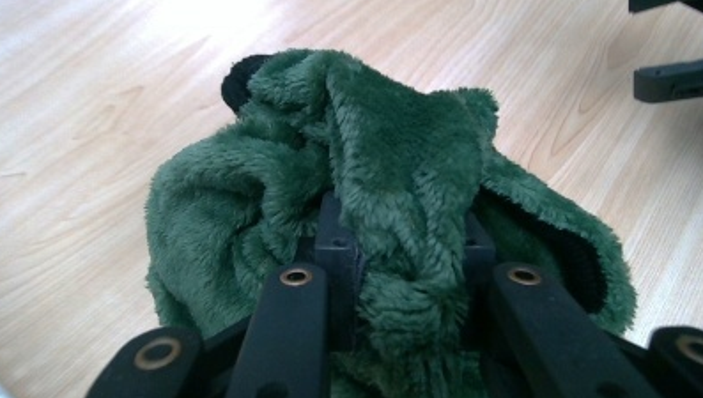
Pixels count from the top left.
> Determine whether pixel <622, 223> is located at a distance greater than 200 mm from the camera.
yes
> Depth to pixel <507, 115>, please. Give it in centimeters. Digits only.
29.6
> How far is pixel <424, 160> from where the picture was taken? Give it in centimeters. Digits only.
8.8
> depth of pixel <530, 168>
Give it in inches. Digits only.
11.0
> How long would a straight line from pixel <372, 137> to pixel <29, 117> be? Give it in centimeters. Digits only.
30.9
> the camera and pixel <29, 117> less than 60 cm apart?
yes
